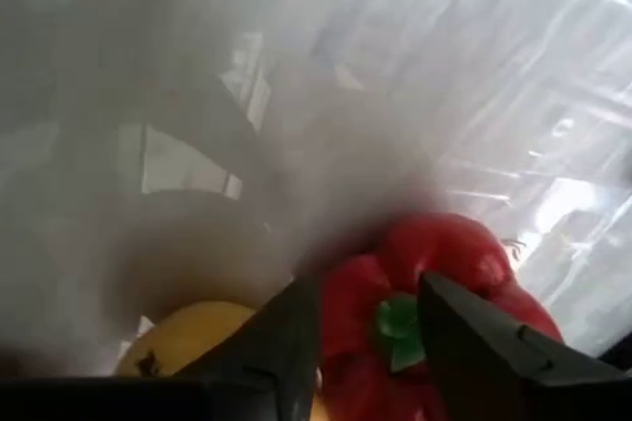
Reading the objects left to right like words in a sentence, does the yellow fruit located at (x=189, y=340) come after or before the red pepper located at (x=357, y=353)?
Before

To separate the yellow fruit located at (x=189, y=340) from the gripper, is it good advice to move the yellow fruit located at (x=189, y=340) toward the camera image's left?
Yes

